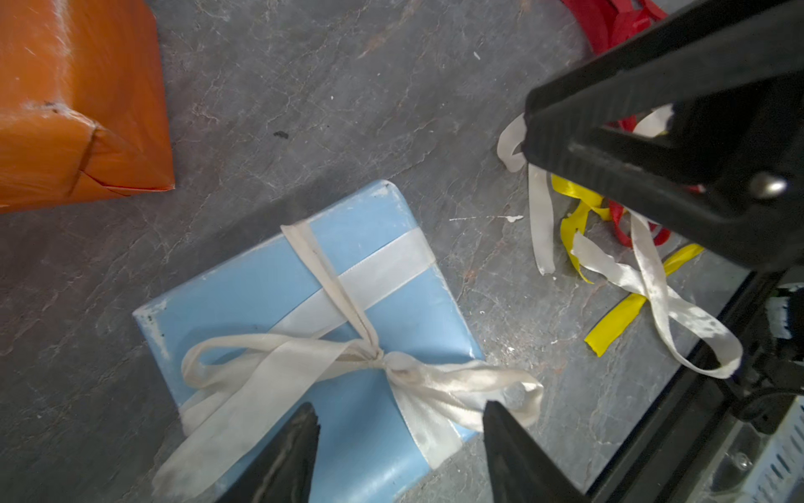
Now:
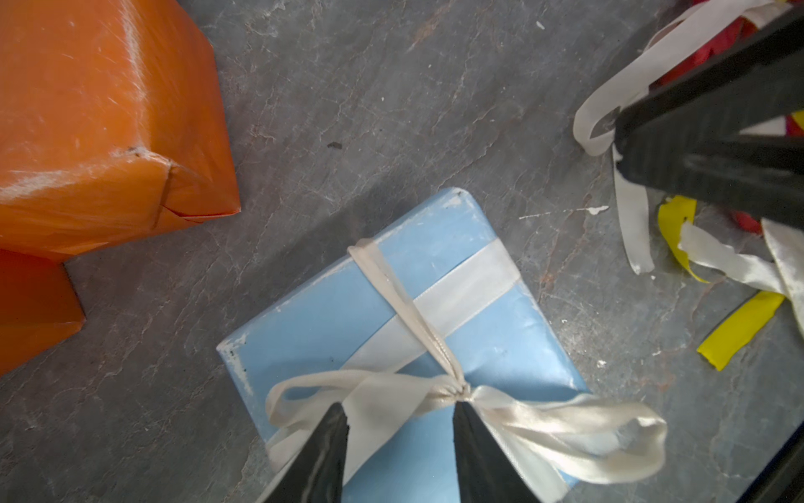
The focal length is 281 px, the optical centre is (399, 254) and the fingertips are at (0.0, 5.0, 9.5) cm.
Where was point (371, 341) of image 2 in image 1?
[296, 312]
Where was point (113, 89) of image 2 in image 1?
[31, 39]
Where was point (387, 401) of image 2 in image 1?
[303, 361]
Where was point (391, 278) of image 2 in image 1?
[319, 255]
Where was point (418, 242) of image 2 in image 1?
[347, 225]
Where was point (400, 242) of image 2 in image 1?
[330, 223]
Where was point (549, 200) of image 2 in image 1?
[475, 206]
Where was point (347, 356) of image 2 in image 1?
[271, 324]
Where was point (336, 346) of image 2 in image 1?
[260, 315]
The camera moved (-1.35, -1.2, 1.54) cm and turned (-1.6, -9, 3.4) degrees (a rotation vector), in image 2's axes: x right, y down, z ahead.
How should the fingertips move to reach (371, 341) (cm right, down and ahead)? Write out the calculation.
Same point in image 1: (296, 312)
Lens distortion: small
Without the rotation = (296, 312) rotated by (1.6, 9, -3.4) degrees = (347, 306)
Parallax in y = 306 - 341 = -35 px
Pixels from centre = 306 - 254 = 52 px
Depth = (focal length · move down - pixels from centre · move ahead) / parallax = (281 · (-1.2) - 52 · 1.54) / (-35) = (-337.2 - 80.08) / (-35) = -417.28 / (-35) = 11.9 cm
Right of the camera ≈ -1.2 cm
Down from the camera ≈ 3.5 cm
From the fingertips = (right, down, depth) - fingertips = (-1.2, 3.5, 11.9) - (0.0, 5.0, 9.5) = (-1.2, -1.5, 2.4) cm
Between the fingers? no
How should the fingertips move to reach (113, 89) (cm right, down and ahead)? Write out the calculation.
Same point in image 1: (31, 39)
Lens distortion: small
Without the rotation = (31, 39) rotated by (1.6, 9, -3.4) degrees = (116, 82)
Parallax in y = 82 - 89 = -7 px, too small to triangulate
Estimated depth ≈ 14.0 cm
Right of the camera ≈ -14.3 cm
Down from the camera ≈ -7.7 cm
From the fingertips = (right, down, depth) - fingertips = (-14.3, -7.7, 14.0) - (0.0, 5.0, 9.5) = (-14.3, -12.7, 4.5) cm
Between the fingers? no
